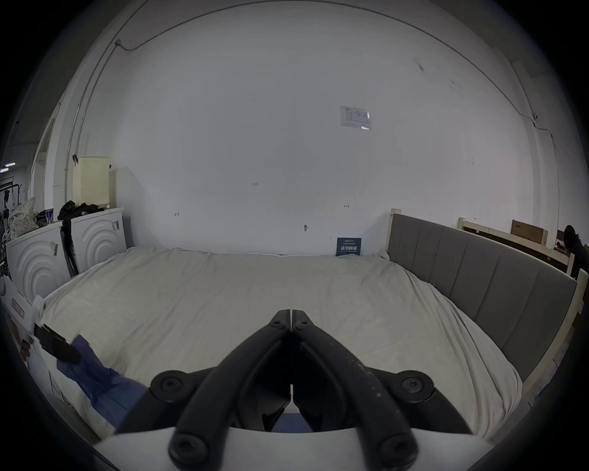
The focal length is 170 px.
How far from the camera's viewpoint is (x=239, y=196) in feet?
3.635

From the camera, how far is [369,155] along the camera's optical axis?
1.036 meters

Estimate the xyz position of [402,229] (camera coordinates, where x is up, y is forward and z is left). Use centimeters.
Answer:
(4.0, 90.1, -63.7)

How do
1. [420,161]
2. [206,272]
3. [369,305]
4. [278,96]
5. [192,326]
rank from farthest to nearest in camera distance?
[420,161] > [278,96] > [206,272] > [369,305] > [192,326]

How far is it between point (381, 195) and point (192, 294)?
1243 mm

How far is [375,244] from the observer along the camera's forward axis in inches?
46.22

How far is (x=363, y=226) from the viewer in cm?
114.6

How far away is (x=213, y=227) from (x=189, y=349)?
93.4 centimetres

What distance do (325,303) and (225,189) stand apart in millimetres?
949

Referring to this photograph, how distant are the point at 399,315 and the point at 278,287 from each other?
48.5 centimetres

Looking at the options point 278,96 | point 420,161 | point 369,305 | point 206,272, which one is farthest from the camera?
point 420,161

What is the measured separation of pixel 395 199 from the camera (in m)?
1.101

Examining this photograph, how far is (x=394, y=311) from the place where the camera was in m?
0.509

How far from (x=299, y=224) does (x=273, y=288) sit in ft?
1.793

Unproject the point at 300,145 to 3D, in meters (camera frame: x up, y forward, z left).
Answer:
(0.584, 1.032, -0.037)

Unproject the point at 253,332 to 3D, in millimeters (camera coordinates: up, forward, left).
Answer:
(-280, 448, 120)

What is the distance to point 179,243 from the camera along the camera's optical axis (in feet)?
3.874

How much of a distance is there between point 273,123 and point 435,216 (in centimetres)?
142.4

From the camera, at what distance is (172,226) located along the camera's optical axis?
3.782ft

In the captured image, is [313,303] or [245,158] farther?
[245,158]

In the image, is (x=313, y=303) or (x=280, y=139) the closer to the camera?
(x=313, y=303)

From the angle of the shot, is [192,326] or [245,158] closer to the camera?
[192,326]

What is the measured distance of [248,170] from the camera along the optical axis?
3.507 feet
